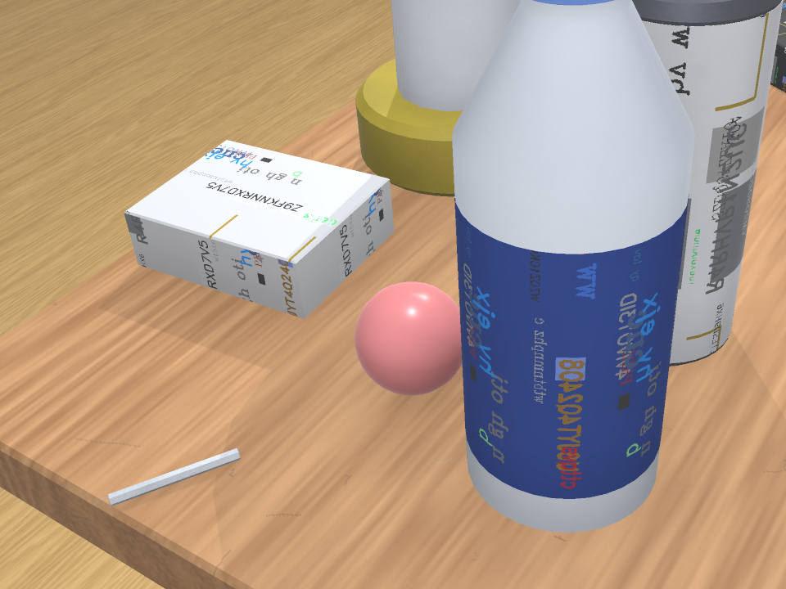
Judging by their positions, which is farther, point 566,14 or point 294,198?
point 294,198

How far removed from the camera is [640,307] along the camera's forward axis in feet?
0.85

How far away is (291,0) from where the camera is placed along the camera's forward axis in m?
2.83

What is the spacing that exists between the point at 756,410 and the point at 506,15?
0.669 feet

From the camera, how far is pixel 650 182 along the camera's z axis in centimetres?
23.6

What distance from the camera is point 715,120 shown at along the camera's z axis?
0.30 metres

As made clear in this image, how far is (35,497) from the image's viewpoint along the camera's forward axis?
0.36 m

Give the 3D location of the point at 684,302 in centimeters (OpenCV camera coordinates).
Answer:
(9.8, 0.3, 33.9)

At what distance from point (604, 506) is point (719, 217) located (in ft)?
0.33

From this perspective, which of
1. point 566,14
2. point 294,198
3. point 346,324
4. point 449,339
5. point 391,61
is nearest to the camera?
point 566,14

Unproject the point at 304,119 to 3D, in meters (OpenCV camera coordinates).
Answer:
(-0.195, -0.387, 2.229)

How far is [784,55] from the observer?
1.690ft

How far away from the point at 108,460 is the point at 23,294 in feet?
5.01

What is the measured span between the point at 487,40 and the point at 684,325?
0.544 ft

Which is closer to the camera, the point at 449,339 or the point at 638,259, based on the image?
the point at 638,259

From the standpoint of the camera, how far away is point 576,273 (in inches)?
9.74

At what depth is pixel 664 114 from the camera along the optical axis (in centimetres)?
23.8
